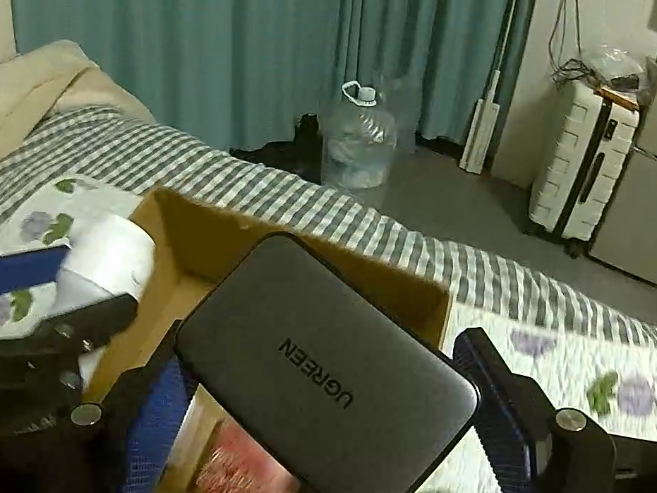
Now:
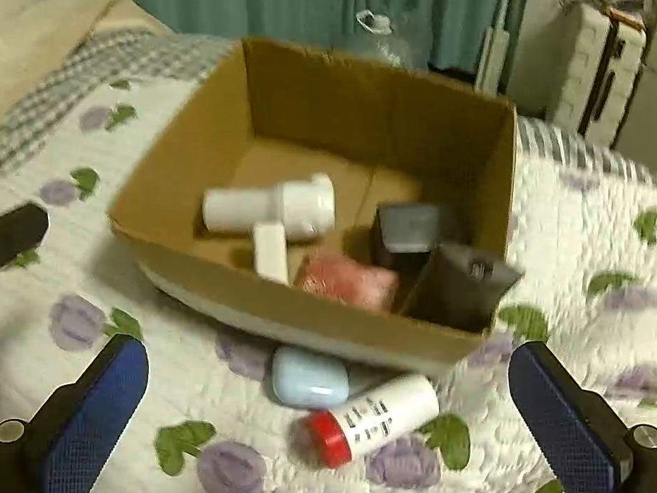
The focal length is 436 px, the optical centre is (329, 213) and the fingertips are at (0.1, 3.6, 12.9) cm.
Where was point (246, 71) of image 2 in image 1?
[164, 221]
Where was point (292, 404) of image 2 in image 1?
out of view
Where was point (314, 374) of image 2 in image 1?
out of view
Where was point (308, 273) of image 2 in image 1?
[217, 446]
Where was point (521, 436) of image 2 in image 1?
out of view
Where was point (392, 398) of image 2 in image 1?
out of view
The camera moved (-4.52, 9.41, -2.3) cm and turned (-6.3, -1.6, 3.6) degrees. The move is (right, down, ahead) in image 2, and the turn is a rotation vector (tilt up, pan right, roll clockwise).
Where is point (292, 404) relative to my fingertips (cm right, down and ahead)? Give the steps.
In image 1: out of view, so can't triangulate
Depth ~ 24.8 cm
Right of the camera ~ -2.2 cm
Down from the camera ~ 11.6 cm
Offset = (right, down, depth) - fingertips = (-2.2, 11.6, 24.8) - (0.1, 3.6, 12.9) = (-2.3, 8.0, 11.9) cm
Between the fingers? no
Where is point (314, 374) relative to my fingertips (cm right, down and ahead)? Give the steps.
In image 1: out of view, so can't triangulate
Depth ~ 25.4 cm
Right of the camera ~ -0.9 cm
Down from the camera ~ 9.8 cm
Offset = (right, down, depth) - fingertips = (-0.9, 9.8, 25.4) - (0.1, 3.6, 12.9) = (-1.0, 6.2, 12.5) cm
Between the fingers? no
